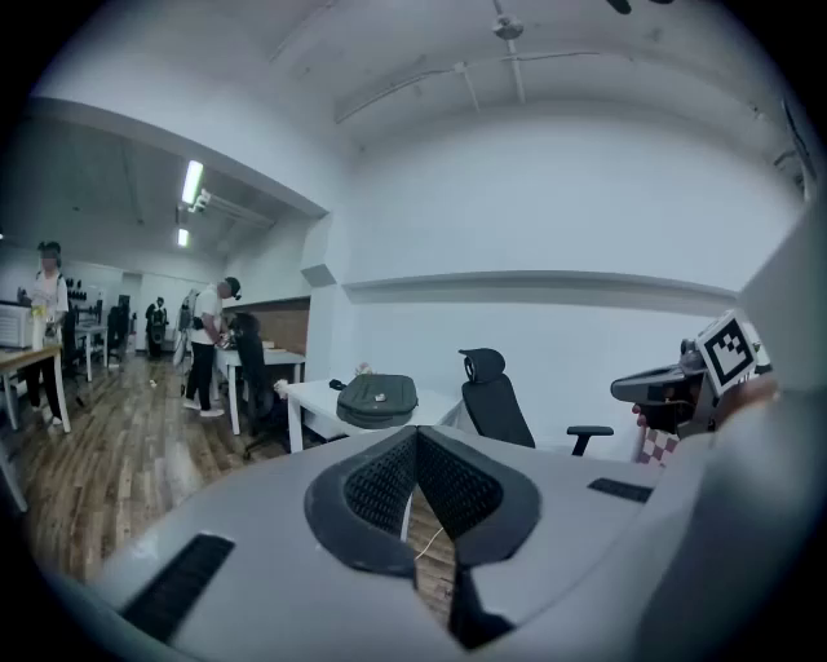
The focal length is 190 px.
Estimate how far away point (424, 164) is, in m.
1.29
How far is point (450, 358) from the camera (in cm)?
126.9
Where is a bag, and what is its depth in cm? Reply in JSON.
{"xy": [359, 410], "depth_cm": 61.6}
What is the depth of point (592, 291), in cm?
88.2
